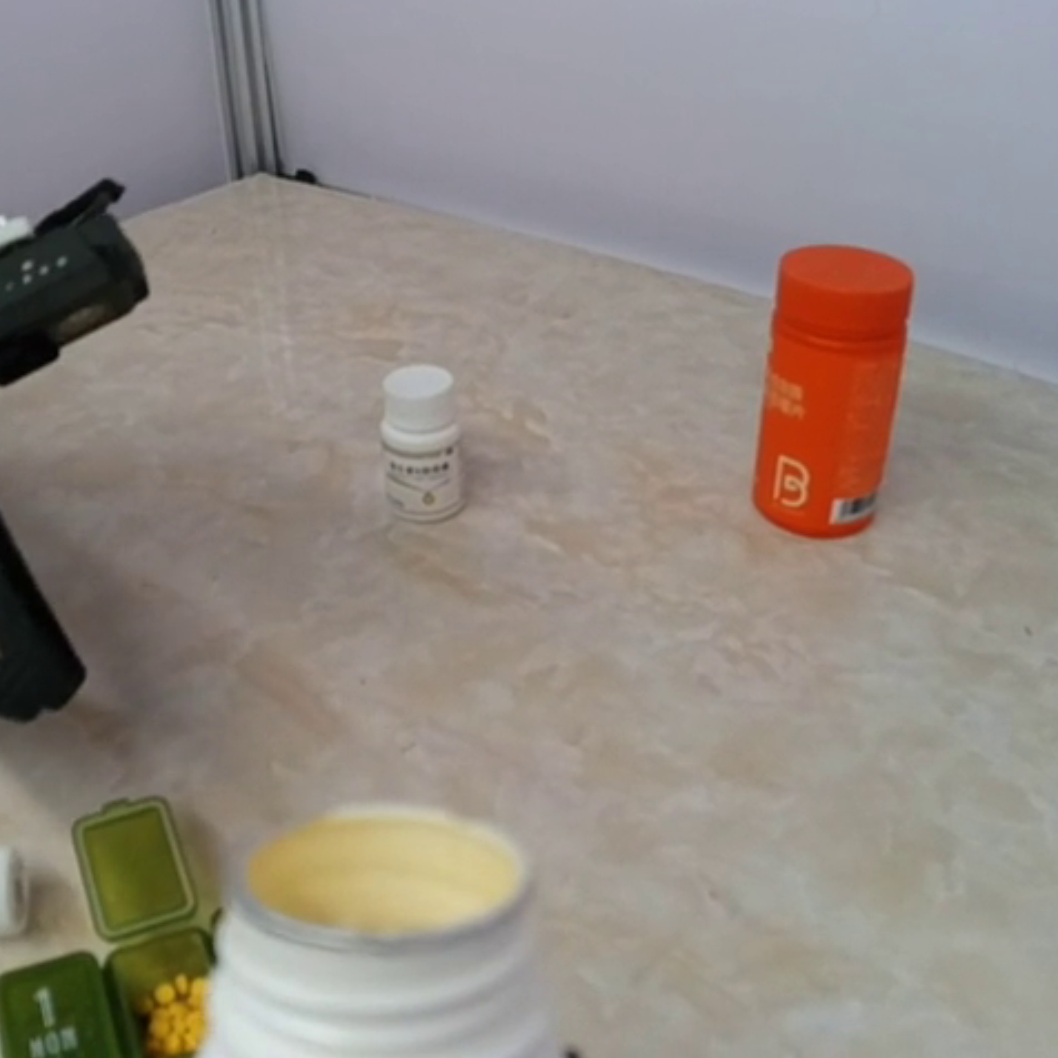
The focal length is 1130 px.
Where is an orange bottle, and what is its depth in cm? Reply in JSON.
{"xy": [845, 298], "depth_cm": 38.2}
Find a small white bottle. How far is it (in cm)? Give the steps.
Position in the image: (421, 427)
Edge pixels: (415, 365), (426, 520)
Size in the image = √((426 - 415)² + (520 - 365)²) = 155 px
Real size ≈ 6.4 cm
Distance from the camera = focal length · real size / size in the image = 1130 · 6.4 / 155 = 46.7 cm
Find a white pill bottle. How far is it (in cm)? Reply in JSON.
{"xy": [376, 939], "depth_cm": 6.9}
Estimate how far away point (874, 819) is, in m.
0.320
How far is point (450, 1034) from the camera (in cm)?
7.0
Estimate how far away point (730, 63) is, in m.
0.629
